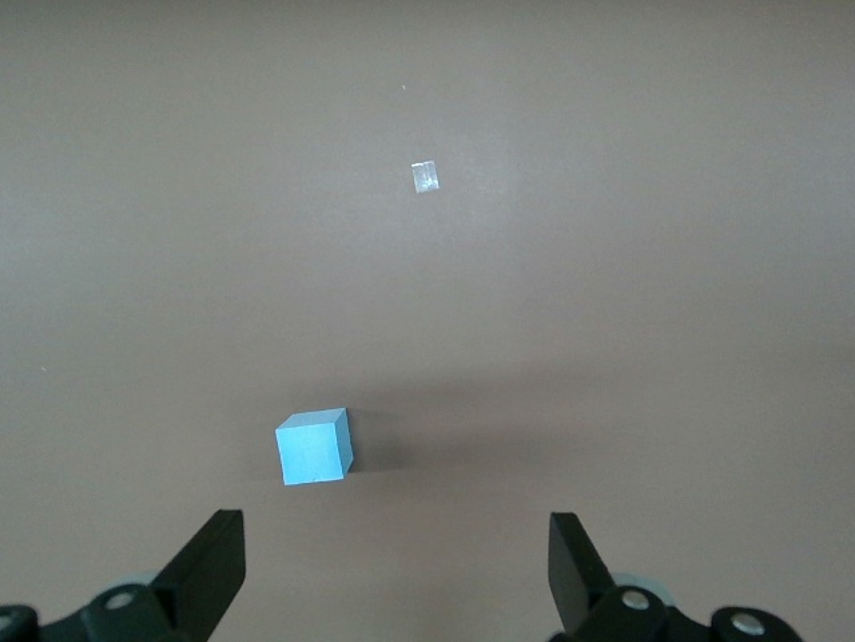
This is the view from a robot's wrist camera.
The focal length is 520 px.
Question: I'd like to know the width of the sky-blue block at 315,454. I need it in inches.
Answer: About 2.9 inches.

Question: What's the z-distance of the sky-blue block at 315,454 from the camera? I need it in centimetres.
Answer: About 52.0 centimetres.

